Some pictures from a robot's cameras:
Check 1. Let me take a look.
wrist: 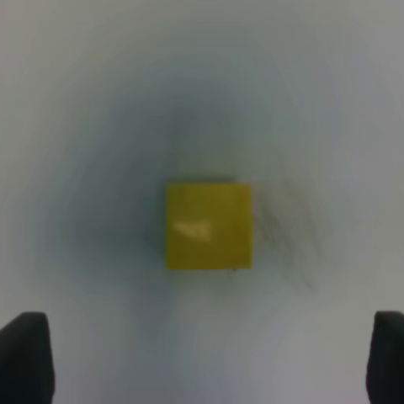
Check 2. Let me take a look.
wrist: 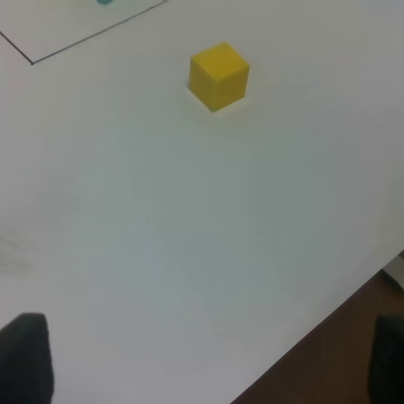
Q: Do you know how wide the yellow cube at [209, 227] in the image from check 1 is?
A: Roughly 4.0 centimeters
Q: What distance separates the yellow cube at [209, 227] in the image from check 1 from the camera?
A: Roughly 23.7 centimeters
